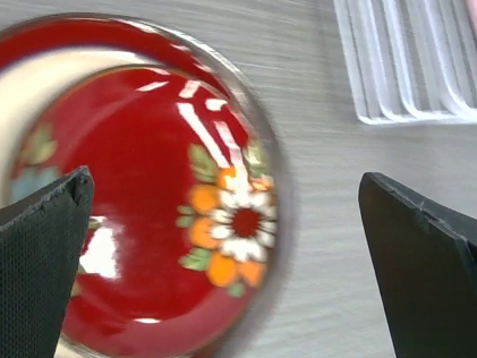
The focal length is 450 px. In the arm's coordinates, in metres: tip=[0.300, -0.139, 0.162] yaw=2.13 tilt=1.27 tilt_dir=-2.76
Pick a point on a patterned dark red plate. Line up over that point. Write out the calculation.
Patterned dark red plate: pixel (159, 214)
Where the gripper would land: (131, 220)
Gap right in the image ≈ 0.016 m
Gap up in the image ≈ 0.004 m
Image right, in the arm's axes = (cos(yaw), sin(yaw)) = (cos(2.13), sin(2.13)) = (-0.531, 0.848)
Image up, in the arm's axes = (-sin(yaw), cos(yaw)) = (-0.848, -0.531)
Move = gap right × image right + gap up × image up = 0.016 × (-0.531, 0.848) + 0.004 × (-0.848, -0.531) = (-0.012, 0.011) m
New position = tip + move = (0.300, -0.139) + (-0.012, 0.011) = (0.288, -0.128) m
Distance to move = √((-0.012)² + 0.011²) = 0.016 m
Lined up already (within 0.02 m)? 0.016 < 0.02, so yes
